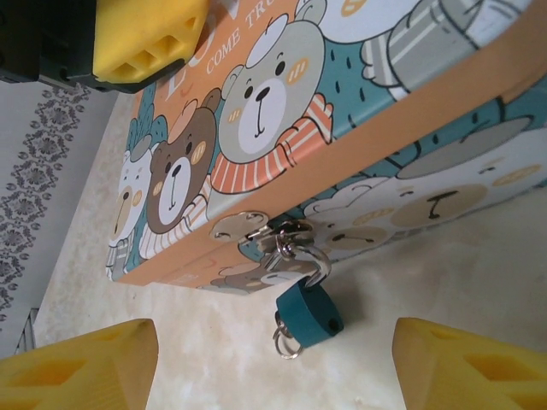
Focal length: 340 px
<question>side-to-side offset of the small teal padlock located at 308,319 from fingertips
Give it in millimeters. Number only. Positive means right.</question>
<answer>13</answer>
<question>how far in front of the tool tip is the small teal padlock located at 308,319, along the approach
Give it in millimeters. Number only.</question>
<answer>28</answer>
